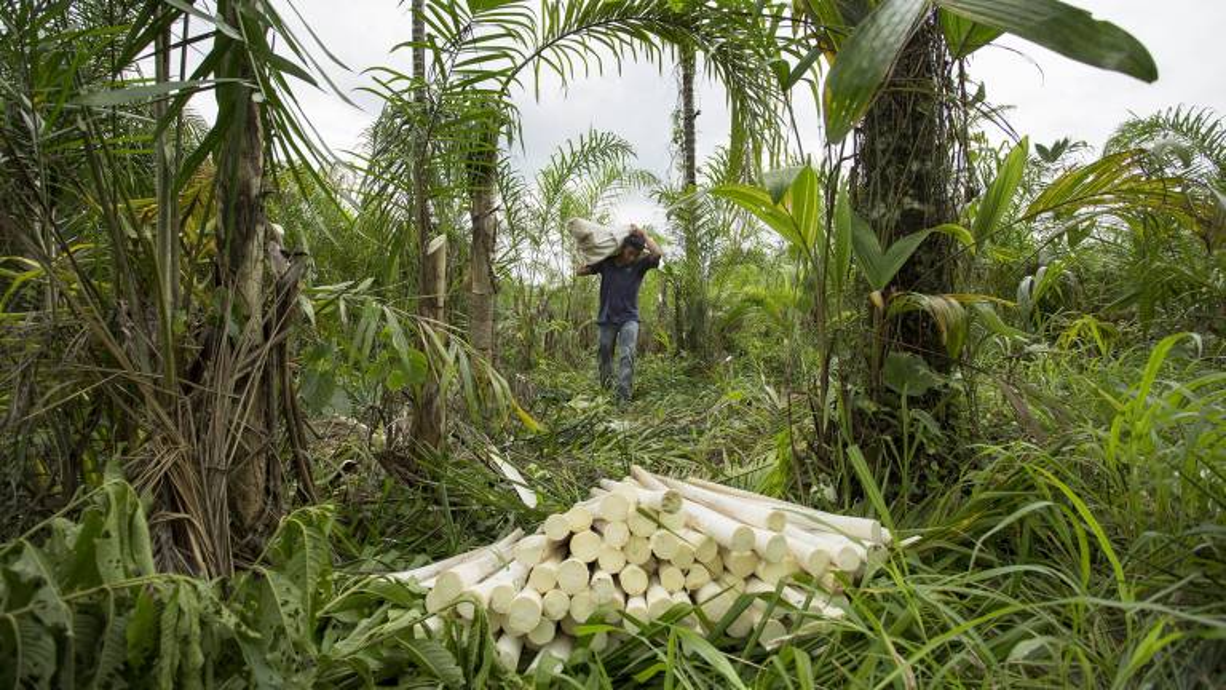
Give me the depth of pixel (x=478, y=2). Roughly is fine. Tell me briefly.
It's roughly 4.3m from the lens.
Of pixel (x=642, y=539) and the banana-like leaf at (x=1000, y=194), which lies nearer to the camera? Tell me briefly.
Pixel (x=642, y=539) is nearer.
How far away from the viewer does pixel (x=428, y=462) sit? Roughly is fine. Tell me briefly.
About 3.7m.
What's the spatial distance between the banana-like leaf at (x=1000, y=194) and pixel (x=1078, y=468)? Roughly is fine. Tell me briefly.
It comes to 1.0m.
what is distance between pixel (x=428, y=462) and pixel (x=642, y=539)
Roughly is fine. Tell me briefly.
1.2m or so.
Find the depth of pixel (x=1078, y=468). Roughly is fine. Tell me briefly.
I'd say 3.0m.
